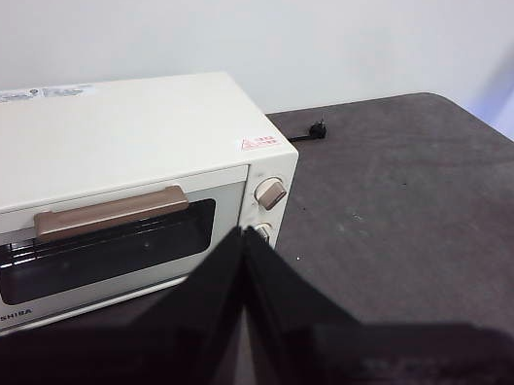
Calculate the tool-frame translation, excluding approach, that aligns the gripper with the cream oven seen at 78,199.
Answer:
148 mm to the left, 106 mm down
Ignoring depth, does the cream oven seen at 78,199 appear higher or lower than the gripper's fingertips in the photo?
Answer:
higher
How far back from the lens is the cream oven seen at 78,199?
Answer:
roughly 394 mm
